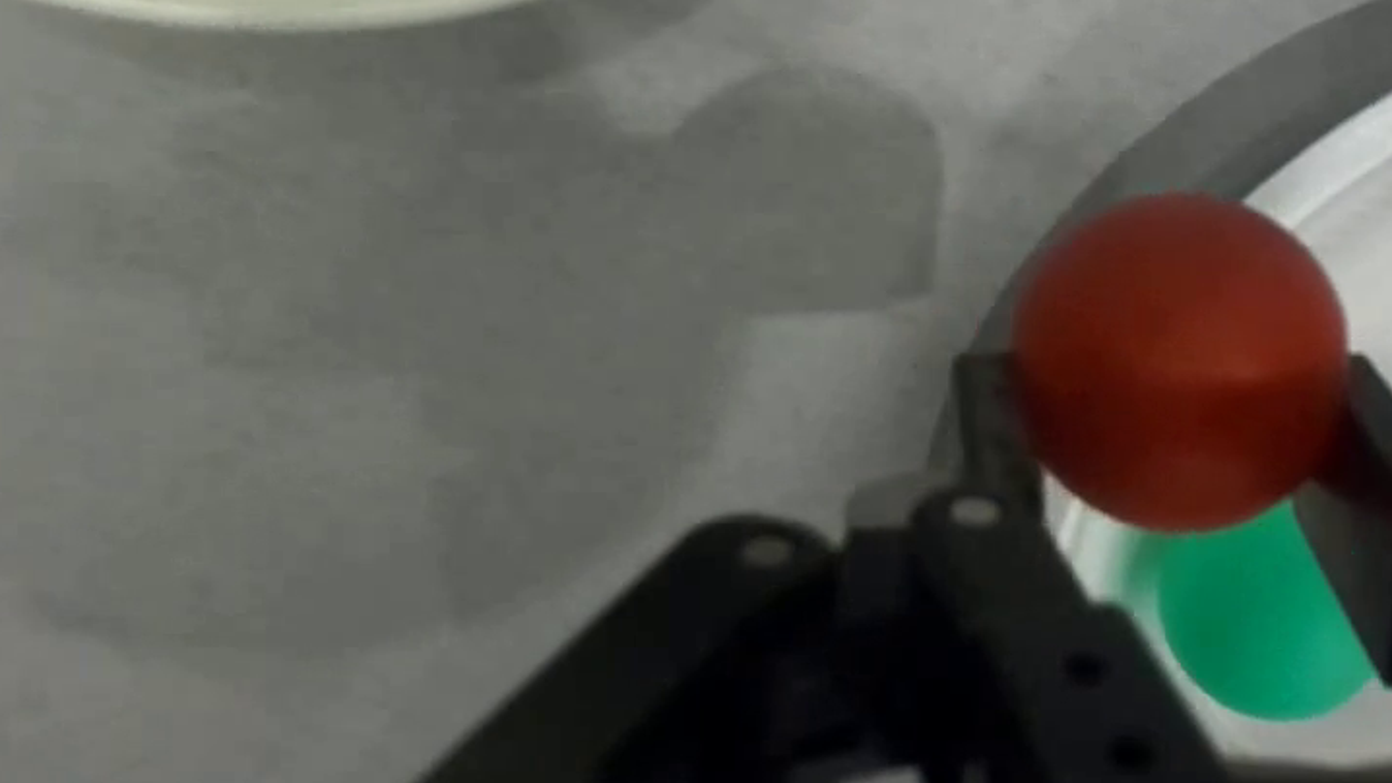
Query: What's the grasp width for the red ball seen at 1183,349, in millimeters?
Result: 36 mm.
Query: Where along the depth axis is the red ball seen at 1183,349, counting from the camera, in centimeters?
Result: 14.9 cm.
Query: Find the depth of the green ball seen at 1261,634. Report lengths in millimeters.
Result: 242 mm.
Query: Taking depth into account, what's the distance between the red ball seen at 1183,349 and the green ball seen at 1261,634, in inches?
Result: 4.4 in.
